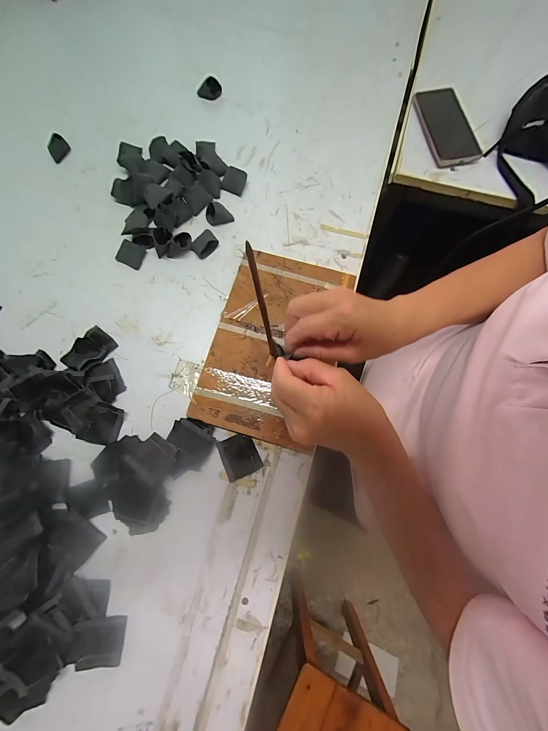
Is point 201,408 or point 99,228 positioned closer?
point 201,408

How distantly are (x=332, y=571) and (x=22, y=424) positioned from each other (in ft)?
3.648

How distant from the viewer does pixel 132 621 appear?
0.319 metres

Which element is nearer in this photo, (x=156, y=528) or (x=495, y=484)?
(x=495, y=484)

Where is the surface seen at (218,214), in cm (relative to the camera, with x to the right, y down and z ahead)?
(-9.0, -24.4, 43.1)

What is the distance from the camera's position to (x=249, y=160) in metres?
0.468

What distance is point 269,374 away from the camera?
375mm

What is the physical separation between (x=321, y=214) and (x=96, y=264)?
1.237 ft

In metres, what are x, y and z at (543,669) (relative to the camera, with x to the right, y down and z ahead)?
(0.137, 0.155, 0.135)

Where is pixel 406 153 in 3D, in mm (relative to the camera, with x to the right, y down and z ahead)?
(233, -372, 467)

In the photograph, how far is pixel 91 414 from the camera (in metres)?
0.356

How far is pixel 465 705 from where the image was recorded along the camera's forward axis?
17.7 centimetres

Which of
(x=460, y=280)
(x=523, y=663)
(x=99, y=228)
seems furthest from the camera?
(x=99, y=228)

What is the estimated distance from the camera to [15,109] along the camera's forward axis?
52.8 centimetres

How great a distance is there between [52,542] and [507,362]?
50.6 centimetres

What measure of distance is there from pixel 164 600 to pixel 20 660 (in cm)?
14.9

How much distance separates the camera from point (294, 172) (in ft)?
1.503

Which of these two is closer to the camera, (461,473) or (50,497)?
(461,473)

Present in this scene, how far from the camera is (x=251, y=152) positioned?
0.472 meters

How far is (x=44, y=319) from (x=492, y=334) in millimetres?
574

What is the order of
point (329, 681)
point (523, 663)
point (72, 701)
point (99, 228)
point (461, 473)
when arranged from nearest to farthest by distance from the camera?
1. point (523, 663)
2. point (461, 473)
3. point (72, 701)
4. point (99, 228)
5. point (329, 681)

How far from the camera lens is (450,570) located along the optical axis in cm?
21.5

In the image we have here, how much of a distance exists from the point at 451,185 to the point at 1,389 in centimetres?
75.3
